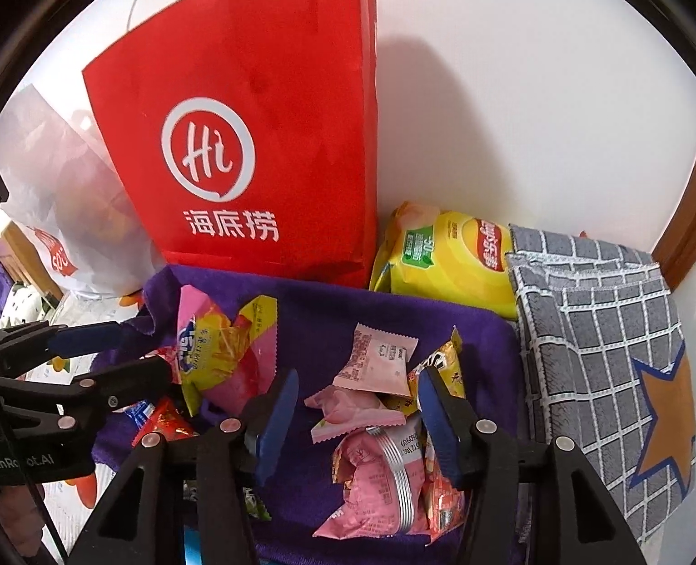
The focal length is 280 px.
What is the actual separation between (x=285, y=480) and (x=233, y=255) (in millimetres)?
190

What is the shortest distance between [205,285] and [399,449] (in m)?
0.23

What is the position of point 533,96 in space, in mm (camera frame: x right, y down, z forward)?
(174, -184, 181)

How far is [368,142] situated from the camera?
6.15 inches

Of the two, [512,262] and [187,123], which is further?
[512,262]

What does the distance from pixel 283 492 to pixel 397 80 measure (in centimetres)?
34.9

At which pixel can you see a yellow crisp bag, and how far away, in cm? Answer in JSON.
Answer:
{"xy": [448, 264], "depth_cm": 23.2}

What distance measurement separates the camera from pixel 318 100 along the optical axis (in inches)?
4.93

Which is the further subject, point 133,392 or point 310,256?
point 310,256

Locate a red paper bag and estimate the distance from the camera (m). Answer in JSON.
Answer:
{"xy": [262, 142], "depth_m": 0.150}

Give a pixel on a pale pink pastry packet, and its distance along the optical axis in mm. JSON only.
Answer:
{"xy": [380, 362], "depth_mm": 191}

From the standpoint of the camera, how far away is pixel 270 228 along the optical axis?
20.3 cm

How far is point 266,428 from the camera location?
7.2 centimetres

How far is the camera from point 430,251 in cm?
23.7

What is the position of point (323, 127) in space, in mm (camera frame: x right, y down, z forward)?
(-14, -86, 138)

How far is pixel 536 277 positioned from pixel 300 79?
0.22 meters

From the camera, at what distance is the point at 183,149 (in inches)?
6.29

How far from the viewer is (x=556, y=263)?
0.701ft

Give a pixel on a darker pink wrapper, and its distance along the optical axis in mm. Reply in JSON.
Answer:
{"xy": [380, 482], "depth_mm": 116}

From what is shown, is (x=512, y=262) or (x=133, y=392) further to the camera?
(x=512, y=262)

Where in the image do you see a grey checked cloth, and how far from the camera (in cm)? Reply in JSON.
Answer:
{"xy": [594, 346], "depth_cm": 17.8}

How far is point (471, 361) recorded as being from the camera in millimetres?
201
